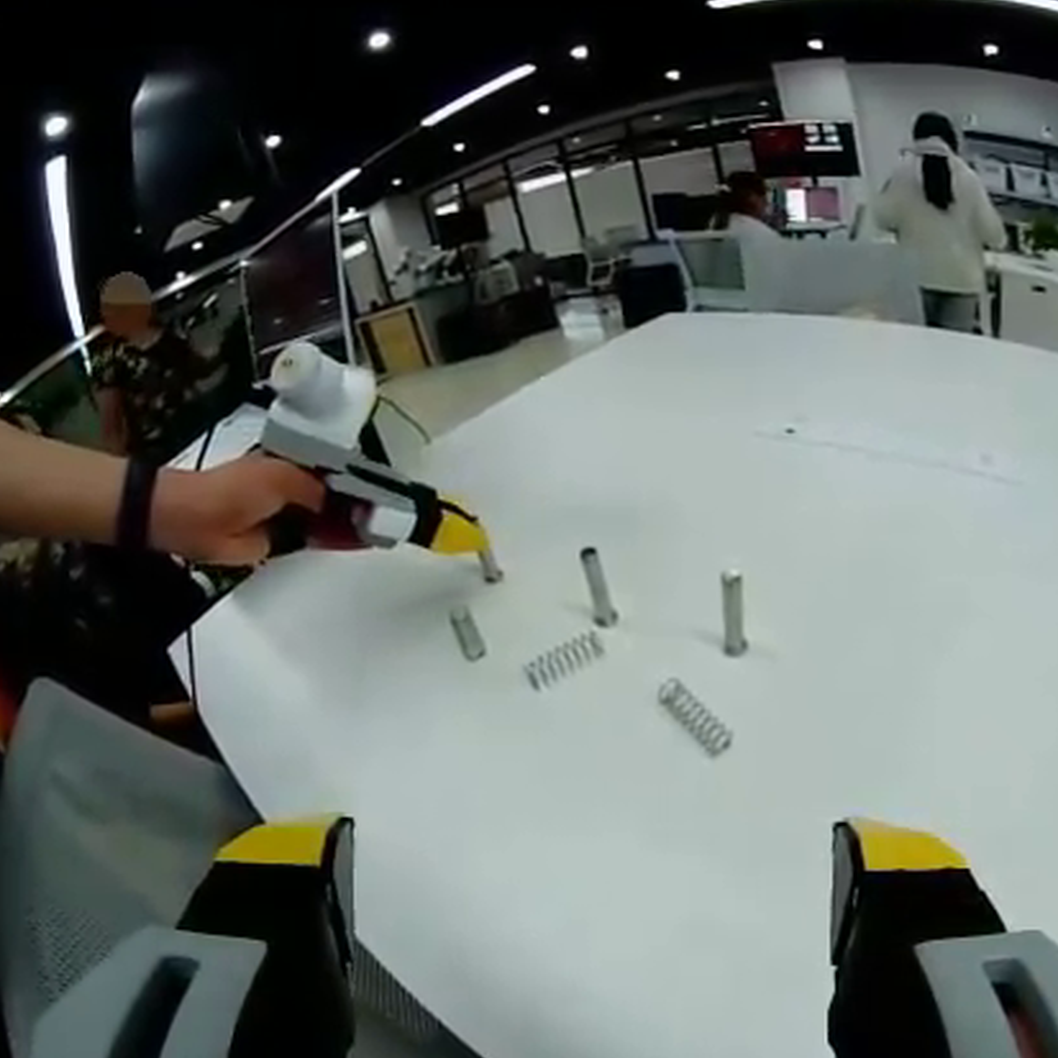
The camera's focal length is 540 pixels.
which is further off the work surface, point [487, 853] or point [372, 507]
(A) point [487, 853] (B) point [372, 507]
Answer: (B) point [372, 507]
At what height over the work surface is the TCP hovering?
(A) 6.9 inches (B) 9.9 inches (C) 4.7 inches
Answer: (C) 4.7 inches
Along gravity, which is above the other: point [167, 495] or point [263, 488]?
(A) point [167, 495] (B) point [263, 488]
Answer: (A) point [167, 495]
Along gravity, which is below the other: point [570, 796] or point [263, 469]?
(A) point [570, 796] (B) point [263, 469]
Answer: (A) point [570, 796]
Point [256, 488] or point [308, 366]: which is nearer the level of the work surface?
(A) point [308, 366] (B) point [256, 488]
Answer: (B) point [256, 488]
